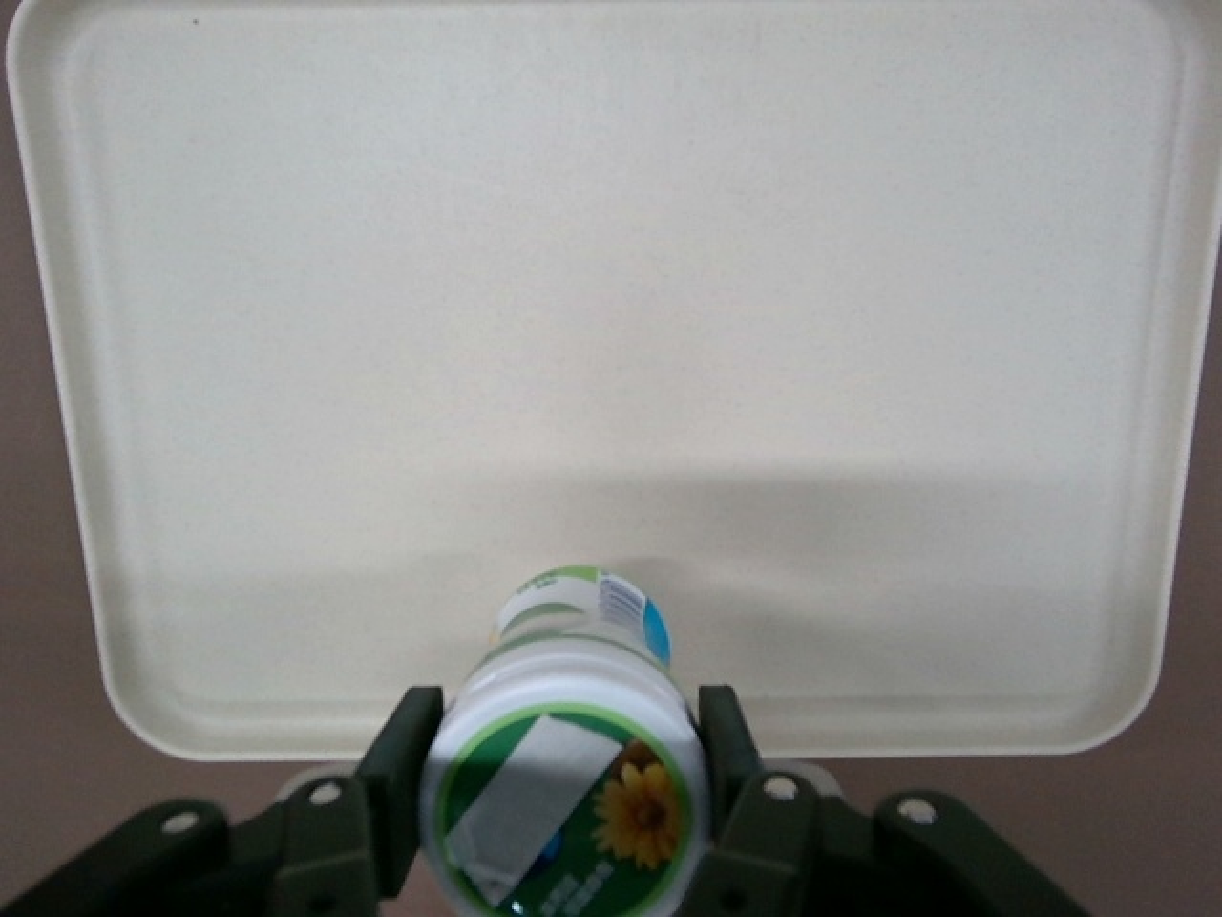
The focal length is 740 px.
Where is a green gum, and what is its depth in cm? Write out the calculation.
Position in the image: (566, 791)
Opposite edges: (434, 742), (697, 742)
Size in pixels = 697 - 434 = 263 px
Physical size: about 4.7 cm
Distance = focal length * physical size / size in pixels = 740 * 4.7 / 263 = 13.2 cm
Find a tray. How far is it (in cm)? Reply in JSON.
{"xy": [611, 287], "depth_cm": 25.1}
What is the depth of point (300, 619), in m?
0.274
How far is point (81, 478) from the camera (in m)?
0.259
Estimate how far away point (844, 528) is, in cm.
26.6
